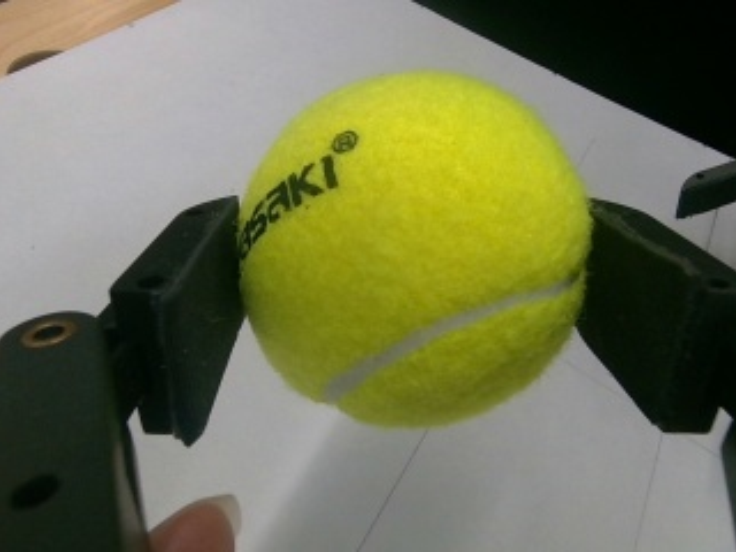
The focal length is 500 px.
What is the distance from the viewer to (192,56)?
0.327 meters

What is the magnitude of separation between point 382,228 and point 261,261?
0.84 inches

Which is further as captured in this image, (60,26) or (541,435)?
(60,26)

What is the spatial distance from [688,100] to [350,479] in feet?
2.889

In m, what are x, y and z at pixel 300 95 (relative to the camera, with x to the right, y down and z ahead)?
(-0.044, -0.117, 0.325)

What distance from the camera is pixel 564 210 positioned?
0.229ft

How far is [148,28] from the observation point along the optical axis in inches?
13.21

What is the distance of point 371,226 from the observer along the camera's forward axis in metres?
0.063

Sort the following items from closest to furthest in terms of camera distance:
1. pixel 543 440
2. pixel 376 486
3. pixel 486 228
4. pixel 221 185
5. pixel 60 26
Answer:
1. pixel 486 228
2. pixel 376 486
3. pixel 543 440
4. pixel 221 185
5. pixel 60 26

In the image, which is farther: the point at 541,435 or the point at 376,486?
the point at 541,435

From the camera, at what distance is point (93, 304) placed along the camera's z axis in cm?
21.2

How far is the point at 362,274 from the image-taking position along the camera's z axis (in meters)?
0.064

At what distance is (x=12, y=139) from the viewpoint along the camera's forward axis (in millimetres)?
258

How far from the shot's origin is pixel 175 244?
8.3 centimetres

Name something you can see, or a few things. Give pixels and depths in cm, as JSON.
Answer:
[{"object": "yellow tennis ball", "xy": [415, 247], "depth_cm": 6.2}]

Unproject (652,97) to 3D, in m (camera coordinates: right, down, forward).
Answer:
(0.478, -0.300, 0.827)

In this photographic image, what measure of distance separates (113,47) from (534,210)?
34.0 centimetres

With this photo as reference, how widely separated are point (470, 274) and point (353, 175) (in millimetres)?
20
